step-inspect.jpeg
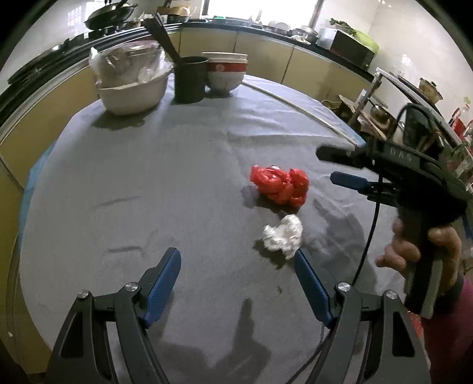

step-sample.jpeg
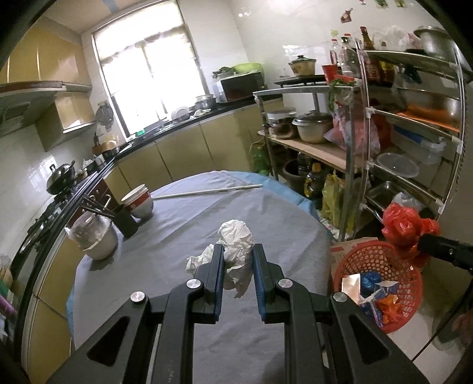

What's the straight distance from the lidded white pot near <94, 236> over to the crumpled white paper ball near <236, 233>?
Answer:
595 mm
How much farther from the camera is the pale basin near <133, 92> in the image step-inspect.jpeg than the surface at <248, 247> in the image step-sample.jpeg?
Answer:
135 mm
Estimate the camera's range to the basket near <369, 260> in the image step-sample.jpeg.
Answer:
379 mm
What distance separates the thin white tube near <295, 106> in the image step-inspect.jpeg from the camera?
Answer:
445 mm
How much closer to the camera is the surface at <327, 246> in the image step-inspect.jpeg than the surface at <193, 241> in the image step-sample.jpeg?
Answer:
250 mm
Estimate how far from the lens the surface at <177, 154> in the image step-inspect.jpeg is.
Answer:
269 mm
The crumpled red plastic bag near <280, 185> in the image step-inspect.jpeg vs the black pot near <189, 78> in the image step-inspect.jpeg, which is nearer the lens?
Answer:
the crumpled red plastic bag
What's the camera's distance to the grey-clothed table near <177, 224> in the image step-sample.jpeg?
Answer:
561 mm
